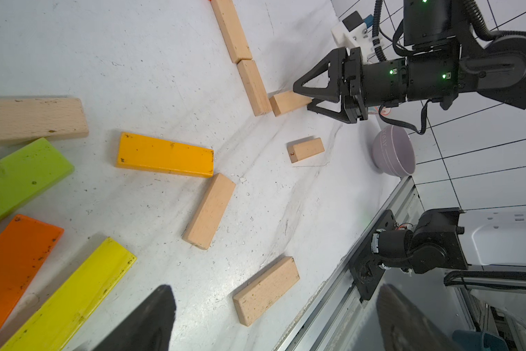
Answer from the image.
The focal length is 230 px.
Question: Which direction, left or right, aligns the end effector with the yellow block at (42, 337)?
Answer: Looks like left.

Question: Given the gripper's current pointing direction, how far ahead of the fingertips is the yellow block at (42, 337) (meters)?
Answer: I'd say 0.027 meters.

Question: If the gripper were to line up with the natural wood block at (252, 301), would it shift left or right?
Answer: The natural wood block at (252, 301)? left.

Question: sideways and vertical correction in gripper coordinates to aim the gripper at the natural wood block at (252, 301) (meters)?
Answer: The gripper should go 0.019 meters to the left and 0.153 meters down.

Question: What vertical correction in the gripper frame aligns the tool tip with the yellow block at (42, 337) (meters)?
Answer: The TCP, moving up or down in the gripper's own frame to center on the yellow block at (42, 337), needs to go 0.077 meters down.

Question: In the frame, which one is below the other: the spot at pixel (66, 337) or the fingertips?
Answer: In the frame, the spot at pixel (66, 337) is below the fingertips.

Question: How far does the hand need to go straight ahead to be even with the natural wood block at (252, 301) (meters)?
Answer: It's 0.101 meters.

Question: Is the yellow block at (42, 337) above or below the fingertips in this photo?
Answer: The yellow block at (42, 337) appears below the fingertips in the photo.

